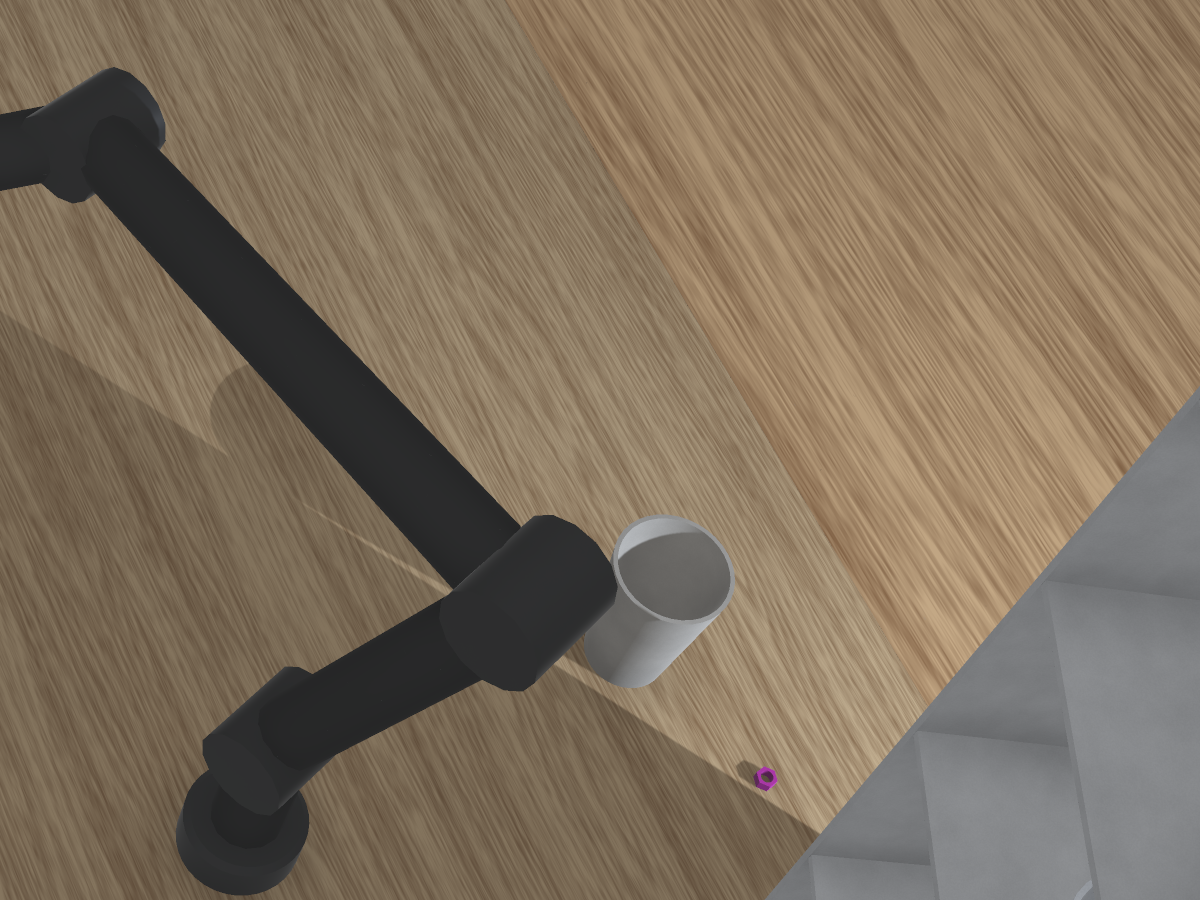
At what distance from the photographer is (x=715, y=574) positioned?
1.520 meters

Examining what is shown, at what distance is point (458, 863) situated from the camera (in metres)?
1.453

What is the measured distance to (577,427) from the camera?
1667 mm

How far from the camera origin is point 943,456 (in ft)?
9.105

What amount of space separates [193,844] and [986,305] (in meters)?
1.758

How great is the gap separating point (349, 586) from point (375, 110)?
0.415m

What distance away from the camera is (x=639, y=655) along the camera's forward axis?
1.515 m

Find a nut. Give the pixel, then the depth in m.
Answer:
(768, 774), 1.550 m

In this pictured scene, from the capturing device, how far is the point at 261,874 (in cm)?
137.7

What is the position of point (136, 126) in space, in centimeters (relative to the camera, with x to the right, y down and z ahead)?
(-26.5, -18.5, 136.9)

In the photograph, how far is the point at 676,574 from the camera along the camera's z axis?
5.080ft

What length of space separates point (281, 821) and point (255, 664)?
0.485 ft

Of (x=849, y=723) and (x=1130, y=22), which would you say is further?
(x=1130, y=22)

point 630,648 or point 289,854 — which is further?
point 630,648

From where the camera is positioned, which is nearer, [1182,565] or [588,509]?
[1182,565]

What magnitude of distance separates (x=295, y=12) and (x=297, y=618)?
20.81 inches

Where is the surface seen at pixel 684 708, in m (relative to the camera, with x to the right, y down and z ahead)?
(0.055, 0.169, 1.563)

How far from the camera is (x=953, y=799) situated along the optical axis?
121.1 cm
